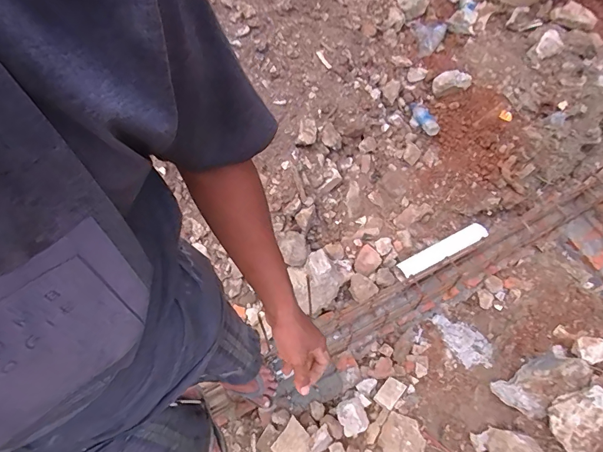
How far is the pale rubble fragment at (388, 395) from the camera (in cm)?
139.4
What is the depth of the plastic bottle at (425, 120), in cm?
165.3
